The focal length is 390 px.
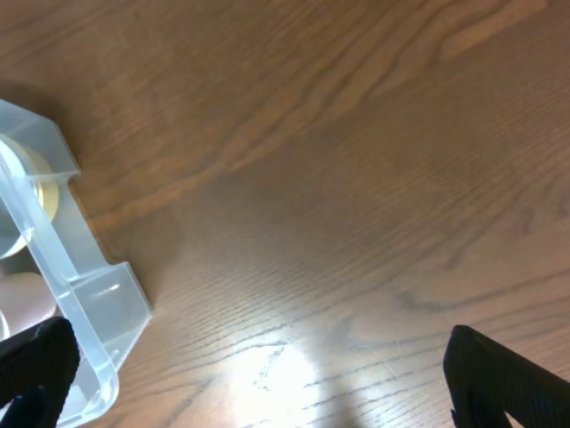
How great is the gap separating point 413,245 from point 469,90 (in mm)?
150

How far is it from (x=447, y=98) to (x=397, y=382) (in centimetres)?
27.9

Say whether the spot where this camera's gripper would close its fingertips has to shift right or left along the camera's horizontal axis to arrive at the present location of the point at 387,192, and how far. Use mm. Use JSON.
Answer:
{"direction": "right", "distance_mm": 104}

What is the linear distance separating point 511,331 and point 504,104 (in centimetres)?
21.5

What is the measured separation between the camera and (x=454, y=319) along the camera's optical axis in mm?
387

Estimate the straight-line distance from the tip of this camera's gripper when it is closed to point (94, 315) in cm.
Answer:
24.1

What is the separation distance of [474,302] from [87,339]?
34.3 cm

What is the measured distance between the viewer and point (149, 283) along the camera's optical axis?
0.39 m

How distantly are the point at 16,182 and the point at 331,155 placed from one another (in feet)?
0.86

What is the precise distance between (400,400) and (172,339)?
0.787 feet

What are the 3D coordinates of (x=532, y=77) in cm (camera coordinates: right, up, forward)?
(22.2, 12.2, 36.1)

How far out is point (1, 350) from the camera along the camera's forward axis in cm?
6.9

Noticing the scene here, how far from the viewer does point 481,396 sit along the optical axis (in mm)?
85

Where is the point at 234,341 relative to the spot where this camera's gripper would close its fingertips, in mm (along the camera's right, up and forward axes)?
(-45, -97, 299)

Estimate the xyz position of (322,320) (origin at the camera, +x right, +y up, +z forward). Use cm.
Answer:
(3.6, -10.6, 38.9)

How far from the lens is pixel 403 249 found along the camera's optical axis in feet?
1.25

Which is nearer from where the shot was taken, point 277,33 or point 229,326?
point 277,33

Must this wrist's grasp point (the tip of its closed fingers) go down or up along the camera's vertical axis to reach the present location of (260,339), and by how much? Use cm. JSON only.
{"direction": "down", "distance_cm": 9.3}

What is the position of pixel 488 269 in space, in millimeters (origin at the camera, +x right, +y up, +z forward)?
(193, -53, 381)

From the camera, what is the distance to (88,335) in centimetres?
25.7

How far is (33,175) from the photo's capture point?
0.29m

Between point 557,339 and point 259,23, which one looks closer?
point 259,23

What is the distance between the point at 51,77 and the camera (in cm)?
36.7

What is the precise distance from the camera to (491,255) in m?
0.38
